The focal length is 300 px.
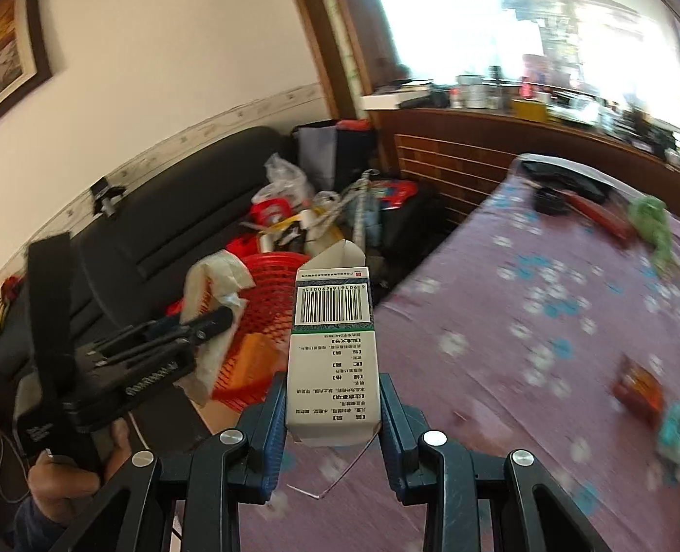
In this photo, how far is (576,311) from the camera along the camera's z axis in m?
0.245

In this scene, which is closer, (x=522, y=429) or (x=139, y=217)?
(x=522, y=429)

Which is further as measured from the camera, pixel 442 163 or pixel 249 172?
pixel 249 172

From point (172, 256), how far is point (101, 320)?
0.370 metres

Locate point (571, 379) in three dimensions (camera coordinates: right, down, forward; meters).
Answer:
(0.205, 0.085, 0.193)

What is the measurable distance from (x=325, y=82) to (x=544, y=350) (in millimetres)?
1385

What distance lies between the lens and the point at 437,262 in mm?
352

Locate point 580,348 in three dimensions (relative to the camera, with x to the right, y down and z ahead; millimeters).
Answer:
(233, 63, 212)

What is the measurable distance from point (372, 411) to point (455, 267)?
11.01 inches

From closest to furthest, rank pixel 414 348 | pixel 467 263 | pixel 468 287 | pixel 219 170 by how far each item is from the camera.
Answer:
pixel 414 348 → pixel 468 287 → pixel 467 263 → pixel 219 170

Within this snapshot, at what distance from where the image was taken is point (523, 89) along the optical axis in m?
0.643

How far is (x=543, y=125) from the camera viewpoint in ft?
1.899

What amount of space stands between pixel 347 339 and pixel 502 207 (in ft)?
1.370

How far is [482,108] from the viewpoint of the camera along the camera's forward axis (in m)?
0.770

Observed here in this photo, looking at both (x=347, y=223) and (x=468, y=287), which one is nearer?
(x=468, y=287)

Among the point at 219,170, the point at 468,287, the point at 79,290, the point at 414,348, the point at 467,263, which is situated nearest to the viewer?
the point at 414,348

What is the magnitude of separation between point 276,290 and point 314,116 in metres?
1.384

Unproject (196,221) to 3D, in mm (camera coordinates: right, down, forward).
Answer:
(-535, -214, 1021)

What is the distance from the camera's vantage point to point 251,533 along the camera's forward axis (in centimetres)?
15.3

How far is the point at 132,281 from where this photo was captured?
876 mm

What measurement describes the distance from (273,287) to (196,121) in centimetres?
114.9

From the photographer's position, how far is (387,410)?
0.091 m

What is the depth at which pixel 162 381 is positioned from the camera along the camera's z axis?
131mm
